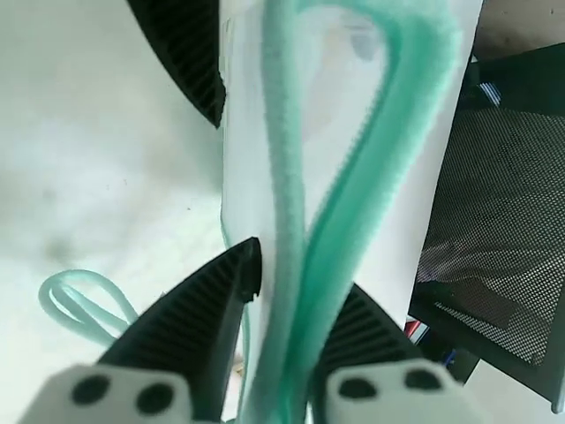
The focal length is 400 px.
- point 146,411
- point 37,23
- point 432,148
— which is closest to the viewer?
point 146,411

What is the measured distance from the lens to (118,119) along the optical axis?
23.2cm

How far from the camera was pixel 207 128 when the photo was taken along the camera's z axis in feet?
0.887

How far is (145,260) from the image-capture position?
0.259 metres

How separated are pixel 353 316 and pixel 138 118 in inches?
7.60

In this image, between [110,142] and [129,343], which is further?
[110,142]

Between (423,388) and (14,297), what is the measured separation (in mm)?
219

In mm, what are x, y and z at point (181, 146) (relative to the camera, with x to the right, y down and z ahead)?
(-72, -43, 260)

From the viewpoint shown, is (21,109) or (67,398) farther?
(21,109)

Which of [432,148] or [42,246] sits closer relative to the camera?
[42,246]

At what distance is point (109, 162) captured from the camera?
233 millimetres

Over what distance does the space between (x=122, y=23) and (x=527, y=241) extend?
507mm

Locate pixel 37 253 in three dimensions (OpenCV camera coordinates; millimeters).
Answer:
(-137, 23, 217)

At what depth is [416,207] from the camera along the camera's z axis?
46.4cm

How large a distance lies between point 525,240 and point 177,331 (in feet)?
1.727

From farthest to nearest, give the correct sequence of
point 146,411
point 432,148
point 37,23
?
1. point 432,148
2. point 37,23
3. point 146,411

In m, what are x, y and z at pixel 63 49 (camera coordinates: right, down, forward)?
(-0.119, -0.084, 0.207)

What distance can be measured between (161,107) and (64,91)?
5.3 centimetres

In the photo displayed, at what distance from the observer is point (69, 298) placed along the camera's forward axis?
0.230 metres

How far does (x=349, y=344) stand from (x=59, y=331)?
8.12 inches

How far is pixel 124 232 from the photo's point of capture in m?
0.246

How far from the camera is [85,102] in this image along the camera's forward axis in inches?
8.60

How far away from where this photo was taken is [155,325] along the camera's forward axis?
0.316 ft
